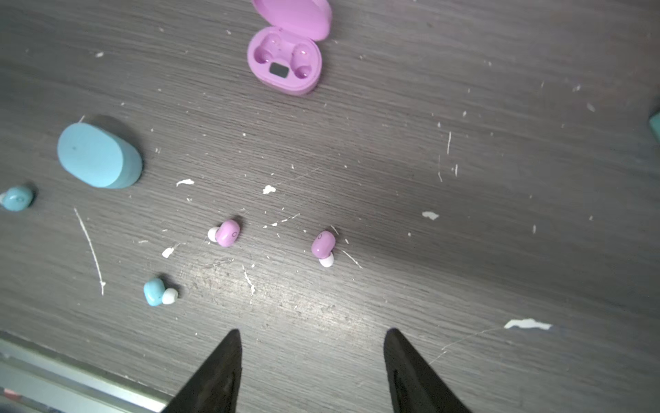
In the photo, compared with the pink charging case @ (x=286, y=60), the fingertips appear lower.
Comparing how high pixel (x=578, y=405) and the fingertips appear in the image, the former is lower.
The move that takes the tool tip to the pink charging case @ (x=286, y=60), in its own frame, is 2.7 cm left, 10.4 cm up and 14.4 cm forward.
